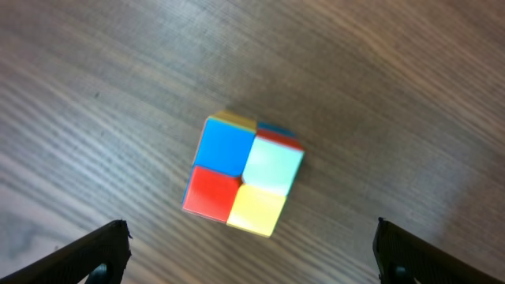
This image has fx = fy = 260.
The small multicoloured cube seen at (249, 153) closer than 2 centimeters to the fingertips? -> No.
